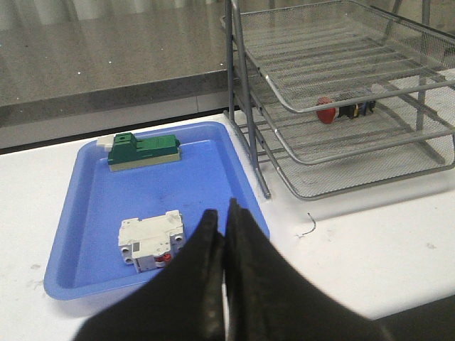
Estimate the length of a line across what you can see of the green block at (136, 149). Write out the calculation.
Physical size ≈ 11.7 cm
Edge pixels: (109, 153), (179, 143)
Size in pixels = √((179 − 109)² + (153 − 143)²) = 71 px
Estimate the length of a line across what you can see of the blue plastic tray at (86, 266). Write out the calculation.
Physical size ≈ 25.9 cm
Edge pixels: (58, 227), (246, 180)
Size in pixels = √((246 − 58)² + (227 − 180)²) = 194 px
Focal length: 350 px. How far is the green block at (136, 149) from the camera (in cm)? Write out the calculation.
Depth = focal length × physical size / size in pixels = 350 × 11.7 / 71 = 57.7 cm
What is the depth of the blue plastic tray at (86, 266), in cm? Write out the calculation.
Depth = focal length × physical size / size in pixels = 350 × 25.9 / 194 = 46.7 cm
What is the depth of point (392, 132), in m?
0.604
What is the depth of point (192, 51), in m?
0.808
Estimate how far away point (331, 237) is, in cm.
44.4
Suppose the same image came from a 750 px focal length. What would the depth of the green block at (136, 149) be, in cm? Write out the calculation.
Depth = focal length × physical size / size in pixels = 750 × 11.7 / 71 = 123.6 cm
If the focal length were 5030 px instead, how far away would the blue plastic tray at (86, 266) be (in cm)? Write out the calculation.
Depth = focal length × physical size / size in pixels = 5030 × 25.9 / 194 = 671.5 cm
